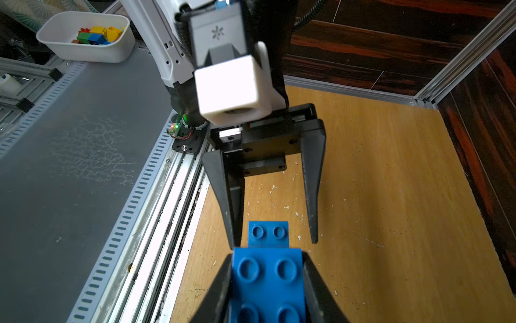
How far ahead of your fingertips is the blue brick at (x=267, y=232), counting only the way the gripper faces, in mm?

9

